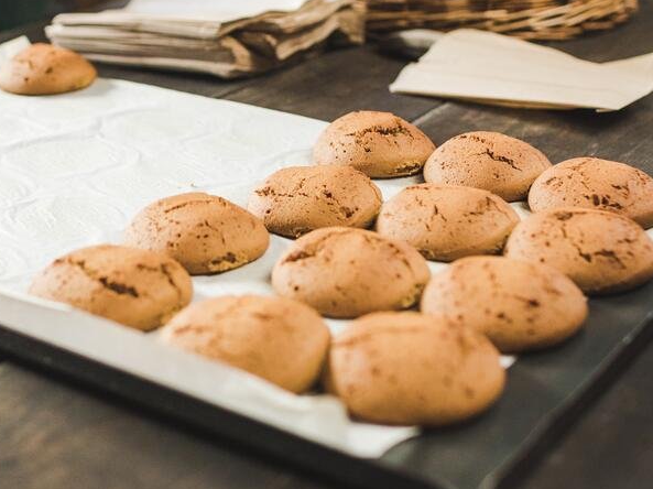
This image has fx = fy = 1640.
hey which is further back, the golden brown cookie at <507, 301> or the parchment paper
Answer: The parchment paper.
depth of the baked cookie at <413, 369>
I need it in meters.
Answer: 0.733 metres.
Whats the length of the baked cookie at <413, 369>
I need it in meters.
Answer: 0.080 metres.
